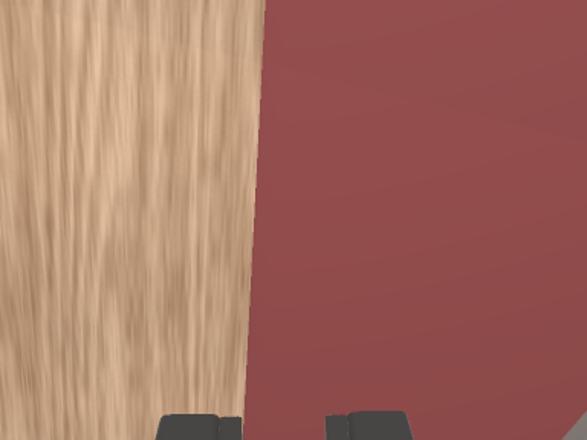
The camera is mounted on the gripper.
Prompt: Is the point at (515, 251) more remote from the camera than the point at (74, 61)? Reply YES or NO.
Response: YES

Prompt: how far the point at (505, 422) from the point at (110, 126)
No need to be exact. Use a full sentence.
Response: The 3D distance between the point at (505, 422) and the point at (110, 126) comes to 146 millimetres.

Prompt: In terms of depth, which comes first from the camera: the point at (110, 126) or the point at (470, 347)? Use a full sentence.
Response: Checking the point at (110, 126) against the point at (470, 347), the one with less depth is the point at (110, 126).

Prompt: Measure the straight-line distance from the point at (515, 251) to the point at (306, 404). No need to be exact. Use a full sentence.
Response: distance from the point at (515, 251) to the point at (306, 404) is roughly 74 millimetres

Prompt: Guess how far the point at (306, 404) is from the lens. No need to be exact. Use a full sentence.
Response: From the viewpoint of this photo, the point at (306, 404) is 332 millimetres away.

Prompt: Does the point at (121, 349) sit beyond the 170 millimetres mark from the camera? Reply YES or NO.
Response: YES

Prompt: If I'm looking through this camera, how far away is the point at (505, 422)? No need to be exact. Use a full sentence.
Response: In this image, the depth of the point at (505, 422) is roughly 341 millimetres.

Prompt: So how far is the point at (74, 61) from the point at (121, 349)? No need to be exact. Use a full sentence.
Response: The actual distance between the point at (74, 61) and the point at (121, 349) is close to 86 millimetres.

